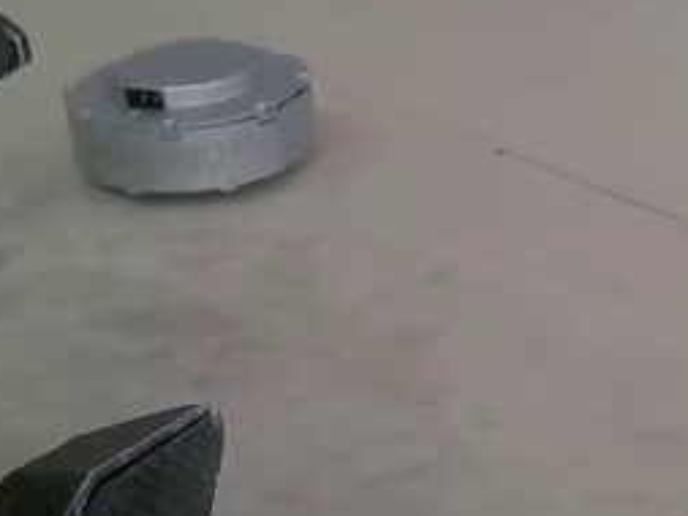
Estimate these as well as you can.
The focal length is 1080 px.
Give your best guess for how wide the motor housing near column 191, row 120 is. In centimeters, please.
8.9
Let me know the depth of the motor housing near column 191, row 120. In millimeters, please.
386
